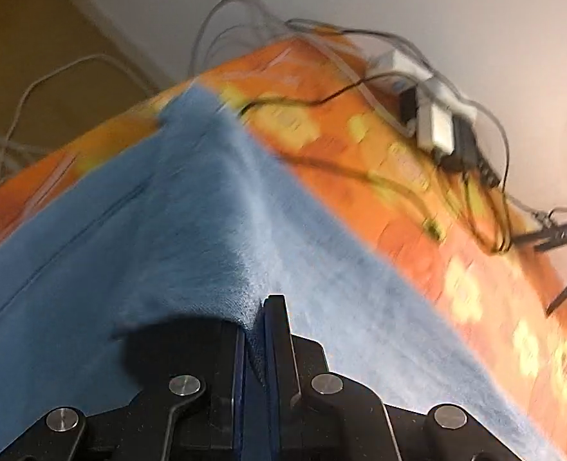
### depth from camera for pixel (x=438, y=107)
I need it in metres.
0.439

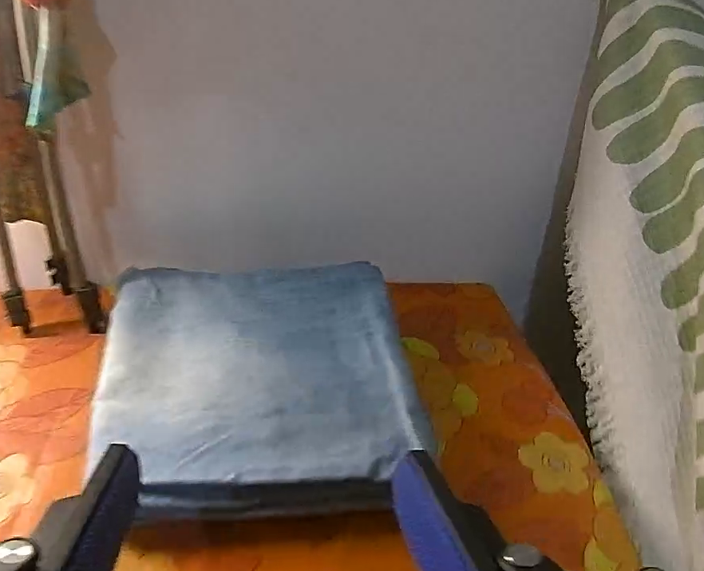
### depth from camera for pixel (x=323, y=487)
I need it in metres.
0.291

